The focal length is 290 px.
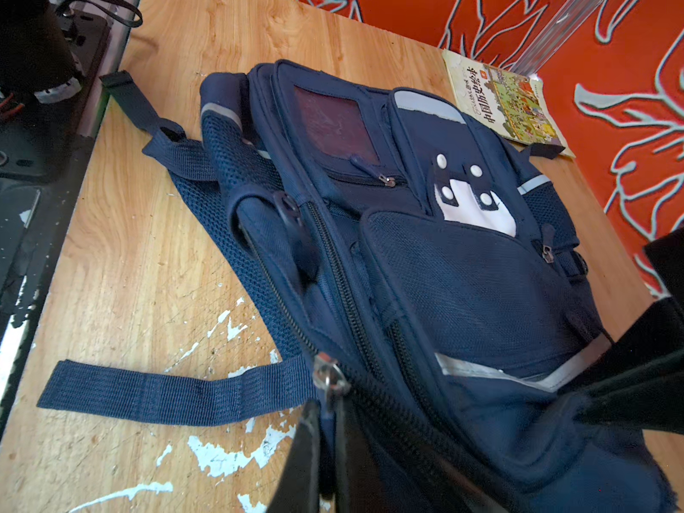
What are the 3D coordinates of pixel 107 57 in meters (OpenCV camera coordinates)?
(-0.244, -0.194, 0.280)

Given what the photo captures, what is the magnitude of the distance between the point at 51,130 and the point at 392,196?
0.967ft

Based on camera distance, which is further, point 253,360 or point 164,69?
point 164,69

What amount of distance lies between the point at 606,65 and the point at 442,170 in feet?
1.613

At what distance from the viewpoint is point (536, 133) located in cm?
52.4

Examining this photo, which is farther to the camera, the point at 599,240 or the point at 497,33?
the point at 497,33

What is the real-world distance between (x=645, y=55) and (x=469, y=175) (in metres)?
0.447

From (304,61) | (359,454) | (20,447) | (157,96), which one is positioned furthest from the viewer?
(304,61)

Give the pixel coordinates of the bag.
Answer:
(461, 275)

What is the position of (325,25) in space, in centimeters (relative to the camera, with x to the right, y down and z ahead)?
(-2.6, -34.4, 44.4)

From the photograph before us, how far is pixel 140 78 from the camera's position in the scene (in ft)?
0.924

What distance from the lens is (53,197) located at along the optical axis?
0.212 meters

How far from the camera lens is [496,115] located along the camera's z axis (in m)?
0.503

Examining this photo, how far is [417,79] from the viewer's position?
473mm

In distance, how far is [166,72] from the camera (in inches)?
11.70

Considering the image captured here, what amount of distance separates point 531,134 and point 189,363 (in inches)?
23.87

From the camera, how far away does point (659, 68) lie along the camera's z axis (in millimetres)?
471

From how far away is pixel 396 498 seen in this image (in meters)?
0.112
